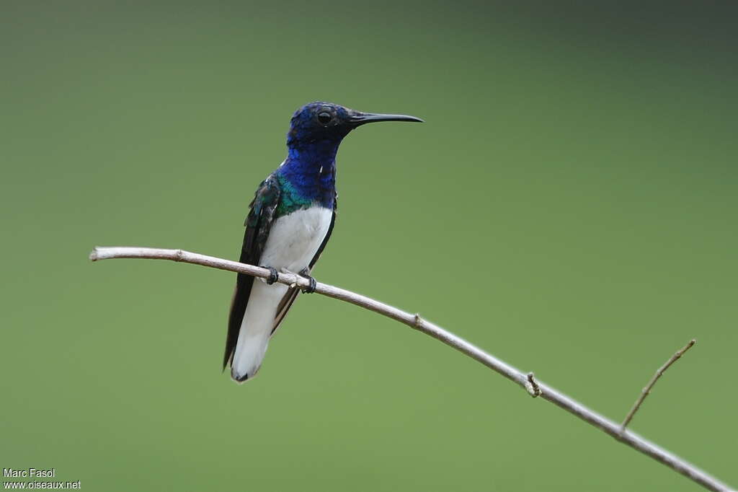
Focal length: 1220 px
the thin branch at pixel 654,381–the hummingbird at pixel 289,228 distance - 0.13 meters.
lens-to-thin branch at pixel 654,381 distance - 0.29 meters.
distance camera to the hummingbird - 0.37 meters.
